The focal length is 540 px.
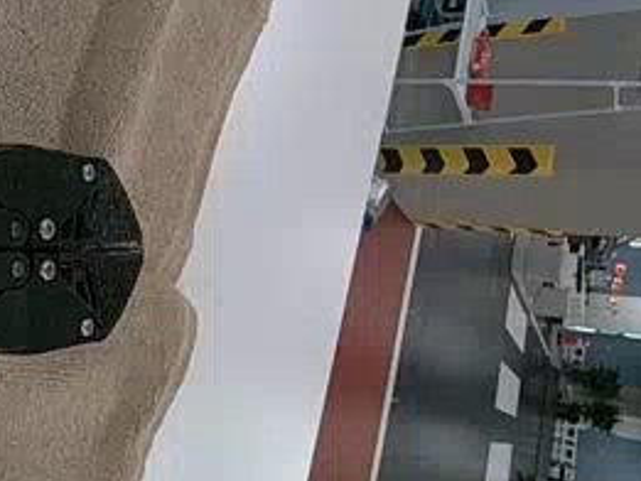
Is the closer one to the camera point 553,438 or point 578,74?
point 578,74

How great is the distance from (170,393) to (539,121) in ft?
7.079

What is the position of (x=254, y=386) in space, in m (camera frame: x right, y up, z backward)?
(-0.048, -0.106, -0.386)

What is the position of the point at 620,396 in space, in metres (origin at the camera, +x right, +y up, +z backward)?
(7.551, -3.938, -13.334)

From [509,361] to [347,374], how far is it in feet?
17.488

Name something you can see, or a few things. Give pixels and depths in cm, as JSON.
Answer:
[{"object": "towel", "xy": [23, 433], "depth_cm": 22.7}]

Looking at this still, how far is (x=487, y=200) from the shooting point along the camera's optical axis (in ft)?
8.361

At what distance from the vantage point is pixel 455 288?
4.185 meters

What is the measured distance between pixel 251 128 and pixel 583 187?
2173 millimetres

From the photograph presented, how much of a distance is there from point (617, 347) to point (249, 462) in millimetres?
15441

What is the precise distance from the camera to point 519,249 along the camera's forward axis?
21.998ft

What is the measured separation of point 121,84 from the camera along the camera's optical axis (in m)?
0.246

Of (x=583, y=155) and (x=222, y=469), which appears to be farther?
(x=583, y=155)

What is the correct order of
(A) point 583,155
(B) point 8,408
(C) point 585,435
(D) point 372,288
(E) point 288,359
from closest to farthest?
(B) point 8,408 → (E) point 288,359 → (A) point 583,155 → (D) point 372,288 → (C) point 585,435

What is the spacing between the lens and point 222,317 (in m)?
0.349

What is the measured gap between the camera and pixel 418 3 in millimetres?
2699

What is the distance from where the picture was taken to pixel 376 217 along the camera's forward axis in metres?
2.297

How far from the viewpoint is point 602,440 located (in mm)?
13490
